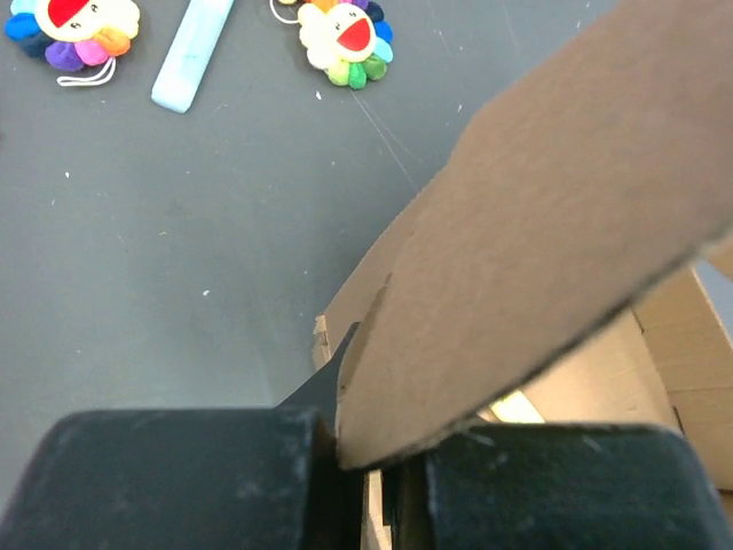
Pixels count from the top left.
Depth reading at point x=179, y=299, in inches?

10.7

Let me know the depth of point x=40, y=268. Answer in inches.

9.9

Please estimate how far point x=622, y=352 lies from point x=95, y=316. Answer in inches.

14.8

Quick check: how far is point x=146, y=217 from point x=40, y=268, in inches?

2.5

